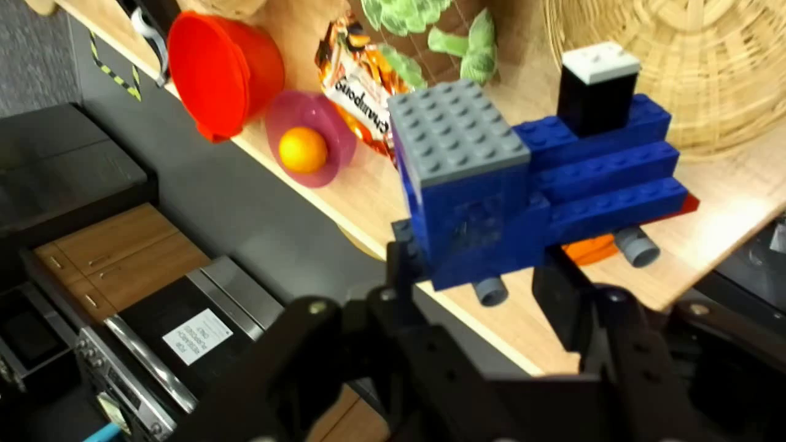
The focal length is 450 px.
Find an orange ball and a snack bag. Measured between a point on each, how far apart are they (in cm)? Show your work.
Orange ball: at (301, 145), depth ≈ 52.8 cm
Snack bag: at (358, 77), depth ≈ 45.0 cm
Gap in the image plane ≈ 9.1 cm
Depth gap = 52.8 - 45.0 = 7.8 cm
Distance = √(gap in the image plane² + depth gap²) = √(9.1² + 7.8²) = 12.0 cm
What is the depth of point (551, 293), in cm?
15.3
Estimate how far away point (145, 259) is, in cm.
264.9
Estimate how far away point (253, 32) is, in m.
0.523
